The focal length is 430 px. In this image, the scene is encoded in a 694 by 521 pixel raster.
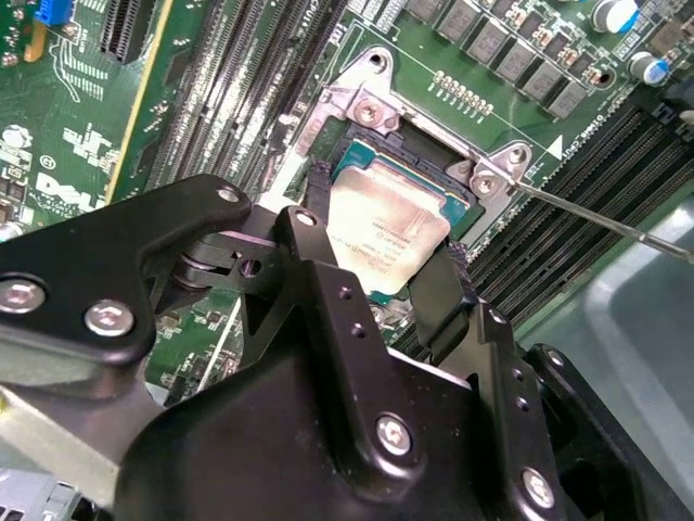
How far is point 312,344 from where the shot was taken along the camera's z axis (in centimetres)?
7.7

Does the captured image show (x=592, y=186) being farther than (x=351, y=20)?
Yes

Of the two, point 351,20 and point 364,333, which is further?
point 351,20

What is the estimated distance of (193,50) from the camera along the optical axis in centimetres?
12.4

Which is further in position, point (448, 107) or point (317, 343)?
point (448, 107)

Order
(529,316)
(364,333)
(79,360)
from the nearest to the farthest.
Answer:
1. (79,360)
2. (364,333)
3. (529,316)

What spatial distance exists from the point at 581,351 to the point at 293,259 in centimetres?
12.9

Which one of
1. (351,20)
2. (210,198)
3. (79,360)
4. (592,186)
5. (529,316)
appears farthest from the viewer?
(529,316)

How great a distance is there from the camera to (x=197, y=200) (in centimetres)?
9.7

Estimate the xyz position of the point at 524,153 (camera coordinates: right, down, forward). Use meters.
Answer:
(0.060, -0.035, 0.144)

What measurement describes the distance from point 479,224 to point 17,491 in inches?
10.04

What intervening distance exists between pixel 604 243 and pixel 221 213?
0.140m

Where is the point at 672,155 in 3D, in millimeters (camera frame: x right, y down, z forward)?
(107, -33, 139)

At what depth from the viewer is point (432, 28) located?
12.3cm

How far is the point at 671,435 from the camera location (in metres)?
0.126

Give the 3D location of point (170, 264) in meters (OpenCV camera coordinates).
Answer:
(-0.036, 0.001, 0.089)

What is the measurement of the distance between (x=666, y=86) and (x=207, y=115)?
0.137 meters

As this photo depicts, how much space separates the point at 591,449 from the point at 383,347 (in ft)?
0.178

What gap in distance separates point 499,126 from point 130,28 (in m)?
0.113

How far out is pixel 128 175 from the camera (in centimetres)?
12.5

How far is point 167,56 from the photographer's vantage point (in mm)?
106

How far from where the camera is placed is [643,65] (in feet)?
0.400

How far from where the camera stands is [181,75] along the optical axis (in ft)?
0.409
